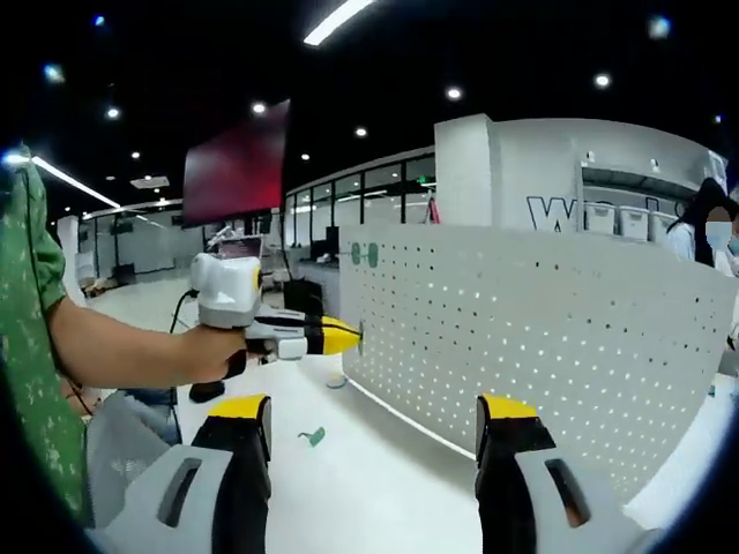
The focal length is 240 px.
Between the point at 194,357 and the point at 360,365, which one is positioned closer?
the point at 194,357

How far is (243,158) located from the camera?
2.012 ft

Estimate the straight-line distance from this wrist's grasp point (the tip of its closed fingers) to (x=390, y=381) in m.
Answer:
0.355

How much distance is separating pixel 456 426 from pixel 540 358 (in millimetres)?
194

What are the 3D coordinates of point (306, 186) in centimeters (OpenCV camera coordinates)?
(-170.7, -255.4, 575.1)

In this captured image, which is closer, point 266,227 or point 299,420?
point 299,420

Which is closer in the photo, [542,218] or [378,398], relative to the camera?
[378,398]

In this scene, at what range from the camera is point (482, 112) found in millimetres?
2158

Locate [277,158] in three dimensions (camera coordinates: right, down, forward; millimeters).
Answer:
(-264, -352, 573)

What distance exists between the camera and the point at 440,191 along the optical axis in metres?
2.619

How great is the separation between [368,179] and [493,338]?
15.545 ft

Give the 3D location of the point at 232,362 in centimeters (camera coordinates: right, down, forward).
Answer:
(-16.0, 8.8, 23.6)

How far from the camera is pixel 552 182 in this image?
1.850 meters

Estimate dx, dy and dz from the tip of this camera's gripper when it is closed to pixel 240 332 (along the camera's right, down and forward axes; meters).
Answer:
(-0.145, -0.007, 0.091)

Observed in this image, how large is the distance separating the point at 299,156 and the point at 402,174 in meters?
2.147

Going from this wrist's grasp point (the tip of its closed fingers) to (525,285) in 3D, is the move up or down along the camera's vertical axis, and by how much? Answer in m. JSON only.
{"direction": "up", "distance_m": 0.055}

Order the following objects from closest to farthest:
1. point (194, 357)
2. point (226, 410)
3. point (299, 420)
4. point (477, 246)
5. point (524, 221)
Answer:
point (226, 410), point (194, 357), point (477, 246), point (299, 420), point (524, 221)

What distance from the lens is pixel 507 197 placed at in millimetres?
2274

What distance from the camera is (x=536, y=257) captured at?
23.4 cm

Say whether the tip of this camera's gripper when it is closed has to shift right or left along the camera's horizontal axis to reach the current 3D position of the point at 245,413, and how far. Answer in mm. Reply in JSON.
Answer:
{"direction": "left", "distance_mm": 66}

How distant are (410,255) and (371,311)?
148 mm

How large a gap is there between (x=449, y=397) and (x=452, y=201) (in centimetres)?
257.1

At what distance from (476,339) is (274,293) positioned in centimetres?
440.5

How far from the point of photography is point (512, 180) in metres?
2.187

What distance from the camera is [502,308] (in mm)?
276

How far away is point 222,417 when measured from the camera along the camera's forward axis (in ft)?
0.253

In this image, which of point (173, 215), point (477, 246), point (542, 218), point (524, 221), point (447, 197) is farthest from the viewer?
point (173, 215)
